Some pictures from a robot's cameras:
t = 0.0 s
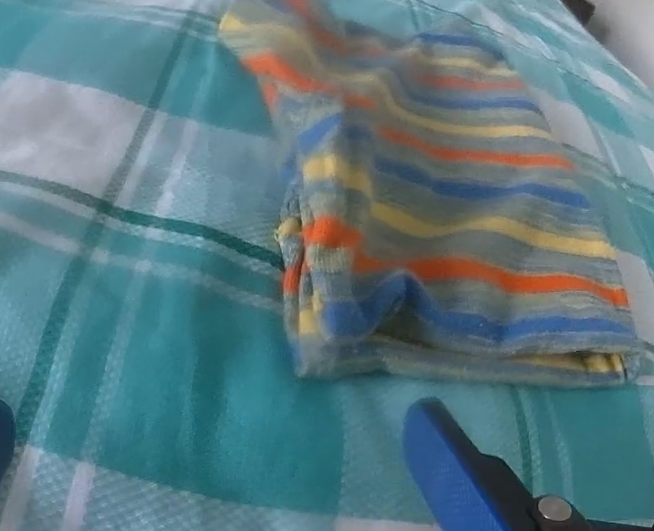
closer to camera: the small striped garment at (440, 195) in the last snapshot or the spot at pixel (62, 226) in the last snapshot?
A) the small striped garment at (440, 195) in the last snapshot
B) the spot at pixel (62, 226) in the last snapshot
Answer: B
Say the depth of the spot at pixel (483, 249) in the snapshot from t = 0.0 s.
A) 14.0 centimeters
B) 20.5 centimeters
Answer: B
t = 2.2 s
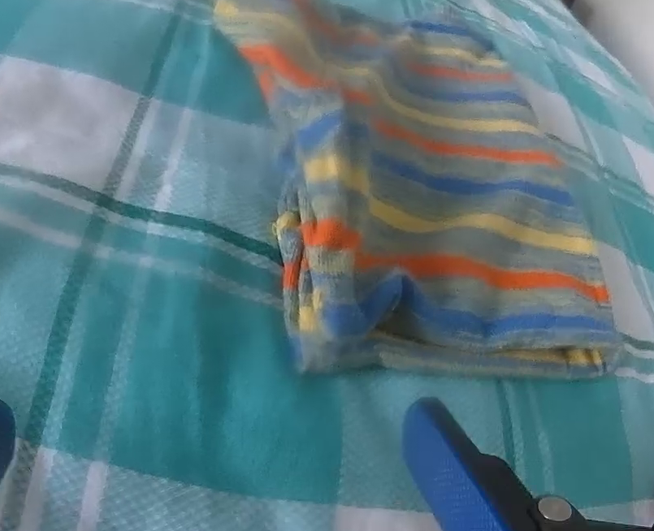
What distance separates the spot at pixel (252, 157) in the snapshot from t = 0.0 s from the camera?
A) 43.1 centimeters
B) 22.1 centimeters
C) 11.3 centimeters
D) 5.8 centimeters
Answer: B
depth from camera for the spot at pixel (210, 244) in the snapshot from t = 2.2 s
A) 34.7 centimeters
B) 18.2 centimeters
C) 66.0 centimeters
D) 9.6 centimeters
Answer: B
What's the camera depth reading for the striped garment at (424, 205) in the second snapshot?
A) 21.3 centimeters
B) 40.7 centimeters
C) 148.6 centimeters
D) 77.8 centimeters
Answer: A
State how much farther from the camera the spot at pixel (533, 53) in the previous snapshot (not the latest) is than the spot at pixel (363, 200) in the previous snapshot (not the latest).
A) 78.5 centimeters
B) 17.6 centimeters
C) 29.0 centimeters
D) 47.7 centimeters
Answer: C
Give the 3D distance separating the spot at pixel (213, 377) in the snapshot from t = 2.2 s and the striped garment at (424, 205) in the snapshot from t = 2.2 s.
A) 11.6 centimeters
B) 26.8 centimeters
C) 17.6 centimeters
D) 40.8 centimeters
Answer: A
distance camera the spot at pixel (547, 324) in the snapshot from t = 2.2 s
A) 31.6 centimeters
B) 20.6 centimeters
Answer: B
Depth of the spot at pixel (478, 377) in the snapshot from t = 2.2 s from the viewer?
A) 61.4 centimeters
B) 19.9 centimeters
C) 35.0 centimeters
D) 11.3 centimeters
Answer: B
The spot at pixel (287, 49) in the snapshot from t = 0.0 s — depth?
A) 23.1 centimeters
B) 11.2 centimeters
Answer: A
